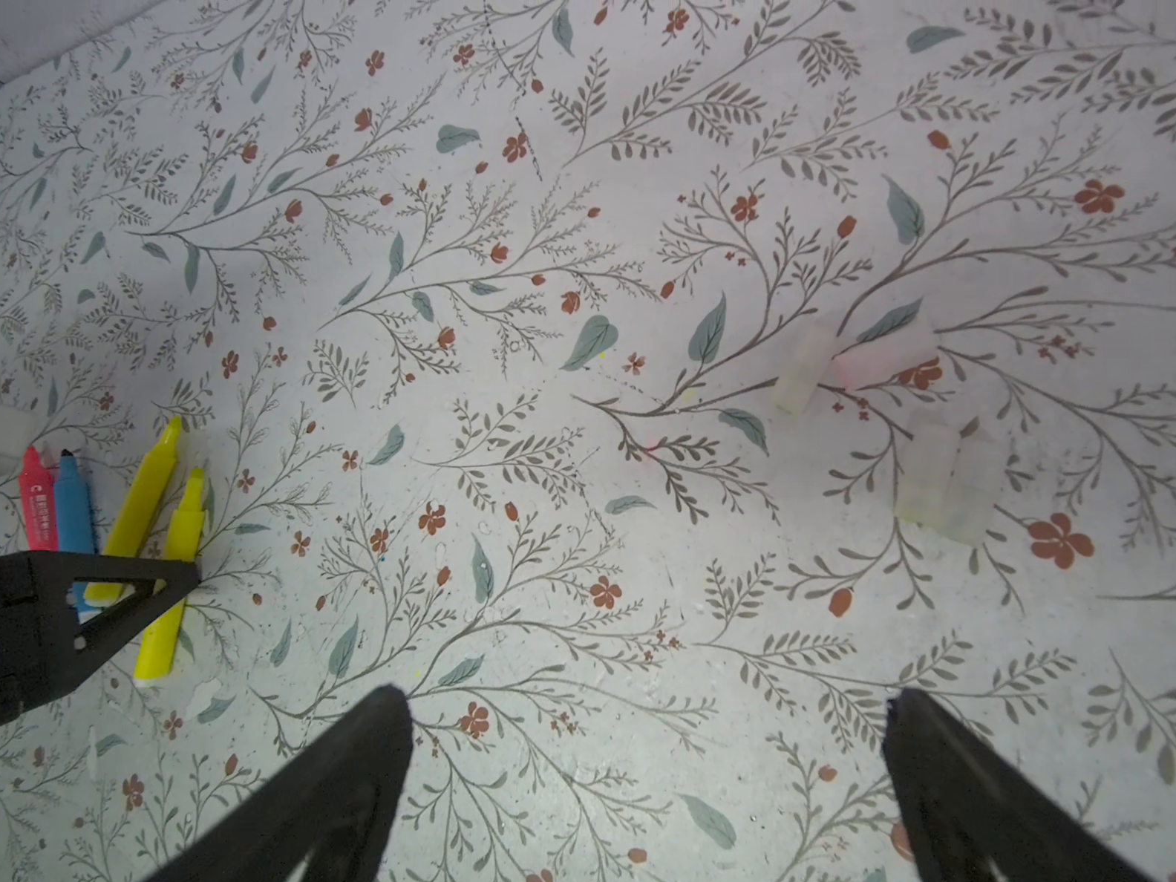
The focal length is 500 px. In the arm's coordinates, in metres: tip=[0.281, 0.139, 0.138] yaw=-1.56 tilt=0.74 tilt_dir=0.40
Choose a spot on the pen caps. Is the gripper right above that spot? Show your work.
Pen caps: at (923, 477)
Where the gripper would land: (744, 622)
Offset right in the picture ~ 0.073 m
Offset up in the picture ~ 0.053 m
Picture right, in the arm's axes = (cos(yaw), sin(yaw)) = (cos(-1.56), sin(-1.56)) = (0.011, -1.000)
Picture up, in the arm's axes = (-sin(yaw), cos(yaw)) = (1.000, 0.011)
Move = offset right * picture right + offset up * picture up = 0.073 * (0.011, -1.000) + 0.053 * (1.000, 0.011) = (0.054, -0.072) m
Goal = tip + move = (0.281, 0.139) + (0.054, -0.072) = (0.335, 0.067) m
Length of the move = sqrt(0.054**2 + (-0.072)**2) = 0.090 m
Lined up (within 0.02 m)? 0.090 >= 0.02, so no
